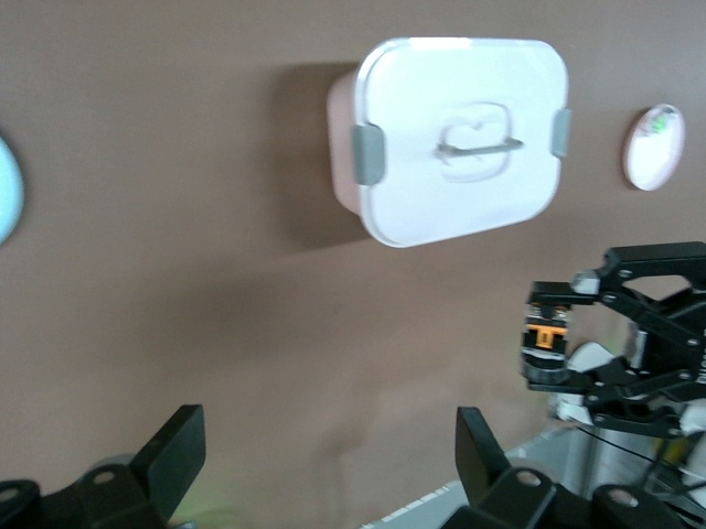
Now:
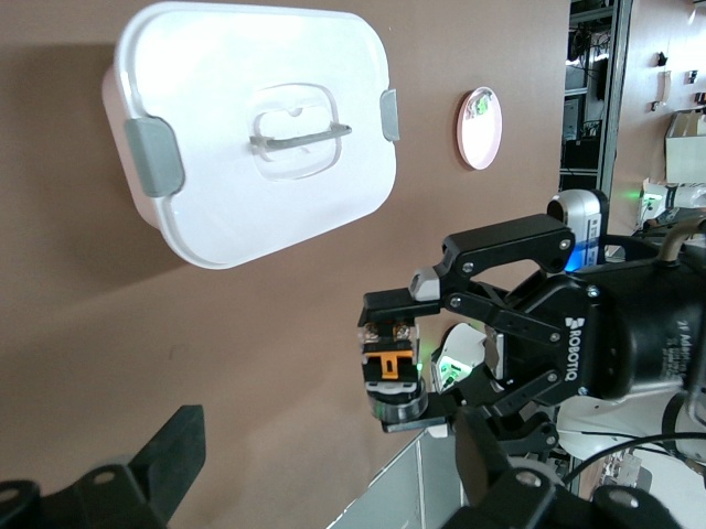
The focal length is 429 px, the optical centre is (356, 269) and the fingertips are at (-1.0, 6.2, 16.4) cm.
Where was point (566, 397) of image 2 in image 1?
[694, 397]
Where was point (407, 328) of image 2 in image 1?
[564, 312]
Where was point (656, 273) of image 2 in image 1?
out of view
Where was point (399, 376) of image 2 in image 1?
[551, 347]
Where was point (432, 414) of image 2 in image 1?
[570, 384]
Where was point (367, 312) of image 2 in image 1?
[534, 294]
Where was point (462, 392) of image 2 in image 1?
[599, 375]
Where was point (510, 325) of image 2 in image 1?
[653, 324]
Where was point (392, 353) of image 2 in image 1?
[549, 328]
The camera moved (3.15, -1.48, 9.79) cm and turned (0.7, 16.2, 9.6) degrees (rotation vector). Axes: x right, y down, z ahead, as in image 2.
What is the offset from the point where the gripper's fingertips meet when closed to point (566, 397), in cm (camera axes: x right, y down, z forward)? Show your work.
In image 1: (694, 397)
Lens distortion: small
Corrected for the turn = (694, 397) rotated by (-0.7, -16.2, -9.6) degrees = (544, 342)
Parallax in y = 342 - 397 = -55 px
Pixels from centre = 342 - 269 = 73 px
Depth = (focal length · move down - pixels from centre · move ahead) / parallax = (429 · (-1.48) - 73 · 9.79) / (-55) = (-634.92 - 714.67) / (-55) = -1349.59 / (-55) = 24.5 cm
Right of the camera = (x - centre x) · depth / focal length = (566 - 356) · 24.5 / 429 = 12.0 cm
Down from the camera = (y - centre y) · depth / focal length = (397 - 269) · 24.5 / 429 = 7.3 cm
From the fingertips = (right, down, depth) - fingertips = (12.0, 7.3, 24.5) - (-1.0, 6.2, 16.4) = (13.0, 1.1, 8.1) cm
Between the fingers? no
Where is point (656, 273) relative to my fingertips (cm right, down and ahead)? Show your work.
In image 1: out of view, so can't triangulate
Depth ≈ 21.7 cm
Right of the camera ≈ 15.4 cm
Down from the camera ≈ 0.2 cm
From the fingertips = (right, down, depth) - fingertips = (15.4, 0.2, 21.7) - (-1.0, 6.2, 16.4) = (16.4, -6.0, 5.3) cm
Between the fingers? no
